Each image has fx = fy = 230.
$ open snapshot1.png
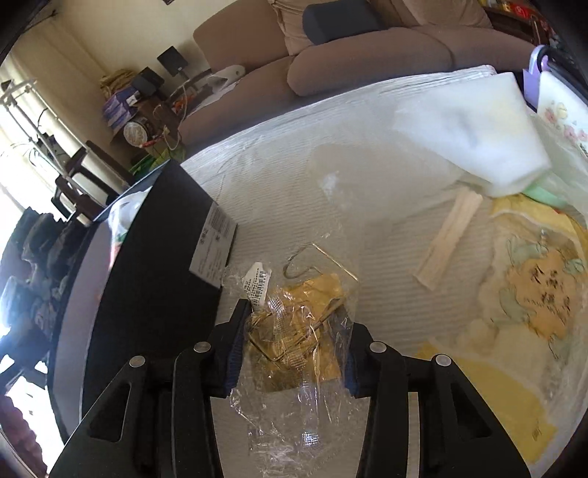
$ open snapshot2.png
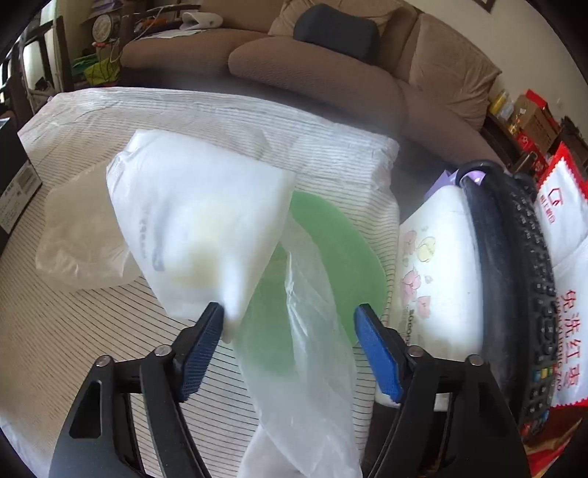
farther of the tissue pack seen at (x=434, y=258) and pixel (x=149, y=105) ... Pixel (x=149, y=105).
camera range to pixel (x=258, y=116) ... 24.8 cm.
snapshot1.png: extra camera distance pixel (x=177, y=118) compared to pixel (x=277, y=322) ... 80.2 cm.
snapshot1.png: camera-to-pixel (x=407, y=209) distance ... 17.8 cm.
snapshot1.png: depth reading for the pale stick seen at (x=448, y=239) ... 14.6 cm.
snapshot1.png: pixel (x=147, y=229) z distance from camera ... 15.6 cm.
